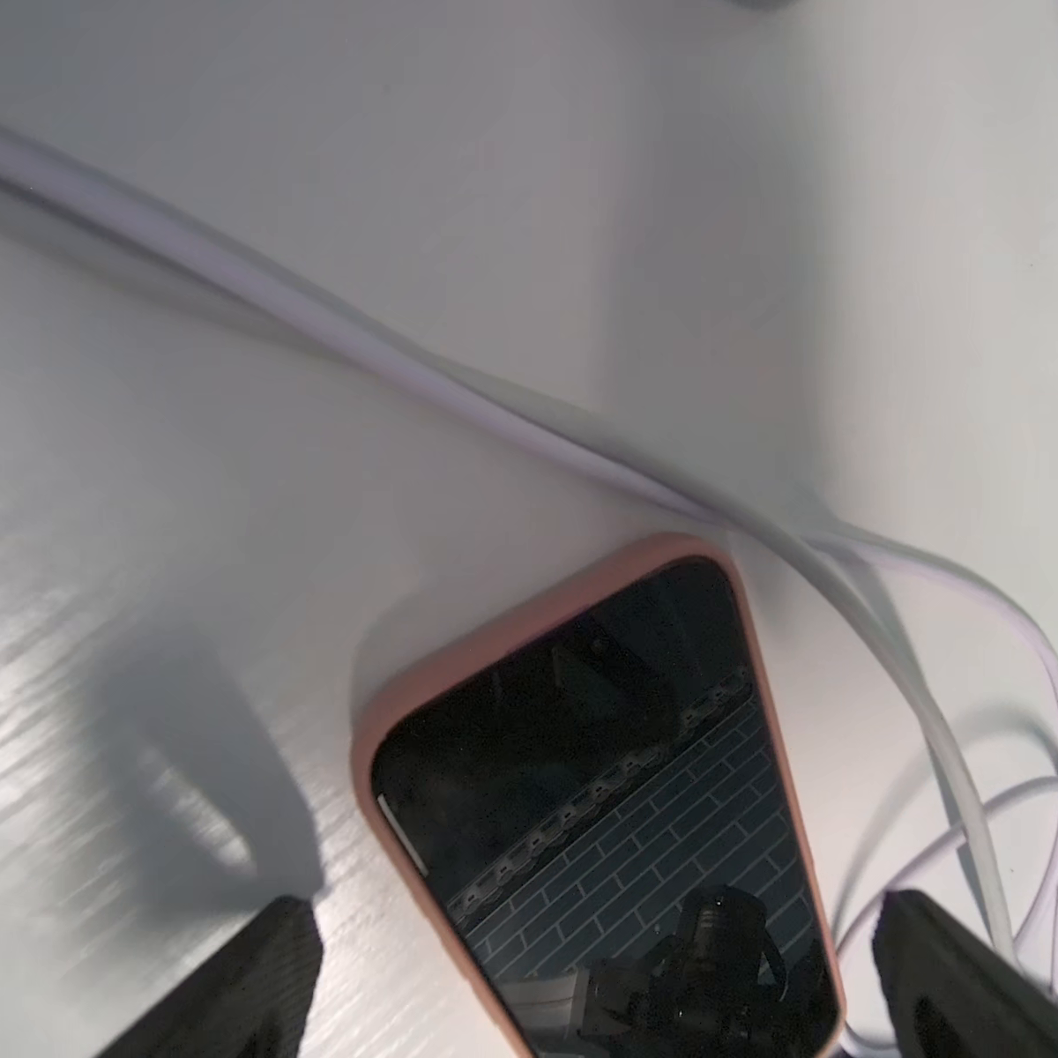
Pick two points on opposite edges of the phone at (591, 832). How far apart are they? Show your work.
True size ≈ 8.1 cm
Endpoints: (405, 880), (790, 782)
Size in pixels = √((790 − 405)² + (880 − 782)²) = 397 px
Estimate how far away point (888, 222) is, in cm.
12.0
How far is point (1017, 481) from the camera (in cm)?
15.8
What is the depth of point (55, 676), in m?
0.078
